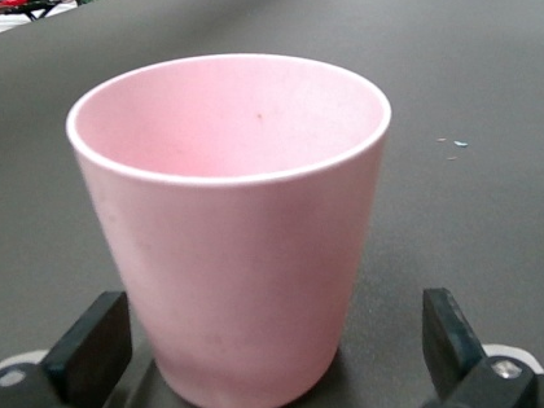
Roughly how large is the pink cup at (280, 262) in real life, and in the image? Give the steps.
Physical size ≈ 9.7 cm
Edge pixels: (205, 58), (322, 374)
Size in pixels = √((322 − 205)² + (374 − 58)²) = 337 px
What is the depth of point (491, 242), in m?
0.204
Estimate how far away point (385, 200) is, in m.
0.231
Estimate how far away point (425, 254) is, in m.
0.197
